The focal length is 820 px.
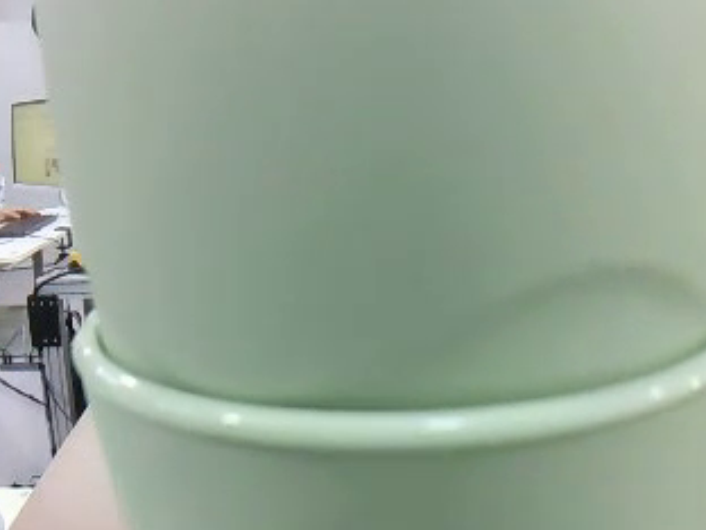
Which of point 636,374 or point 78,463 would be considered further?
point 78,463

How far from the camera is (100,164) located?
6.8 centimetres

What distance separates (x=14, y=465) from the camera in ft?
7.82

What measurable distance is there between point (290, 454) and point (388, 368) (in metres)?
0.01

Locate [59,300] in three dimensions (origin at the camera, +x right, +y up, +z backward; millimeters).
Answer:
(-881, -90, -2337)

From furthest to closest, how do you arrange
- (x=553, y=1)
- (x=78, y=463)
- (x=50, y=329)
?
(x=50, y=329)
(x=78, y=463)
(x=553, y=1)

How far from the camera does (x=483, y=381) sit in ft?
0.21

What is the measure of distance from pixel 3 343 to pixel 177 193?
2.69 metres

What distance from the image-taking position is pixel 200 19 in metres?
0.06

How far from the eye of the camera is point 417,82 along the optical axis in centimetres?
5.7

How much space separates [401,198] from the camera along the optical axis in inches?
2.33

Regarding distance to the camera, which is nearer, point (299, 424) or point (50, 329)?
point (299, 424)

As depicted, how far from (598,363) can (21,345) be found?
2680 mm

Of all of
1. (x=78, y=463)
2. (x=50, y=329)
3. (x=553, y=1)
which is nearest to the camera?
(x=553, y=1)

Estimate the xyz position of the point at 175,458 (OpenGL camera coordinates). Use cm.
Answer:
(-1.6, -1.7, -6.9)

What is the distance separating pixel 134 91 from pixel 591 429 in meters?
0.05

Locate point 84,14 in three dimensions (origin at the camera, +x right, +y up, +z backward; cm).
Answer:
(-2.2, 2.2, -6.4)

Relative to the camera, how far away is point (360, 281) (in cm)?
6.1

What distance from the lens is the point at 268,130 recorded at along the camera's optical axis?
0.06 m

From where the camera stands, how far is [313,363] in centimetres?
6.4

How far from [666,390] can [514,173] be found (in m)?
0.02
